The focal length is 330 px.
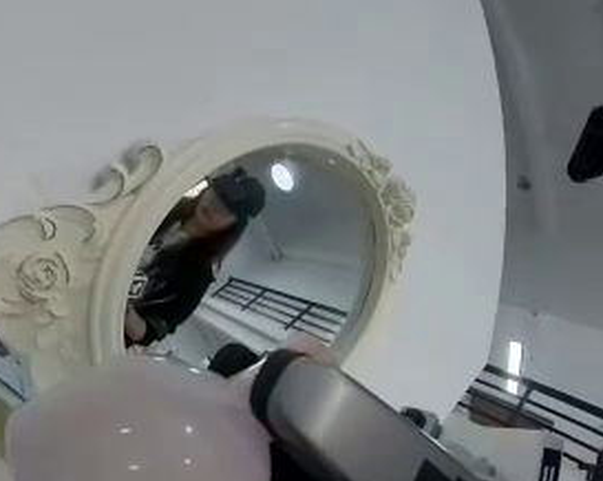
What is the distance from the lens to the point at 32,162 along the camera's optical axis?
1.209 ft

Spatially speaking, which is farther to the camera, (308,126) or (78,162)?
(308,126)

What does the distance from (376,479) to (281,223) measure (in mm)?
568

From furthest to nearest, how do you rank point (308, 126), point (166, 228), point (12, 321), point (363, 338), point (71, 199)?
point (363, 338) > point (308, 126) > point (166, 228) > point (71, 199) > point (12, 321)

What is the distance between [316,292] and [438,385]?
66.4 centimetres

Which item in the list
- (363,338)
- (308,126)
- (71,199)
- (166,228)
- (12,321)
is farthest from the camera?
(363,338)

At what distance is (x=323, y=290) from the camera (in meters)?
0.71

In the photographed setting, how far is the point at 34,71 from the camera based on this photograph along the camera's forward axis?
0.37 meters

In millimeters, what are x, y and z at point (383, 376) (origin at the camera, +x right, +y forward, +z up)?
(213, 798, -315)

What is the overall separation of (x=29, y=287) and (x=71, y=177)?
0.17 m

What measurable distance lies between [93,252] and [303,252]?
40.0 centimetres

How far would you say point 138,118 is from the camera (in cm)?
44.2

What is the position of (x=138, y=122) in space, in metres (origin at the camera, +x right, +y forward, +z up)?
(-0.213, 0.441, 0.178)

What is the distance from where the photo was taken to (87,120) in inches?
16.10

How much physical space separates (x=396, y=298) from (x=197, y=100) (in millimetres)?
570

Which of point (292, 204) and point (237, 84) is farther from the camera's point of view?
point (292, 204)

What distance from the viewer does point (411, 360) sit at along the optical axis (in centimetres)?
88.9

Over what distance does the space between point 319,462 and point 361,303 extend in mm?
675

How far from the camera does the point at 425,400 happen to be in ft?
3.33

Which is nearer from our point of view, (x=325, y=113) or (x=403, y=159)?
(x=325, y=113)

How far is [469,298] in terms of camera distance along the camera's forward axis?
1125 millimetres

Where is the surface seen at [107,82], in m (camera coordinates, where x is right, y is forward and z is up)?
(-0.249, 0.422, 0.240)

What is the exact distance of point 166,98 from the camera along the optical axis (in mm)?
465
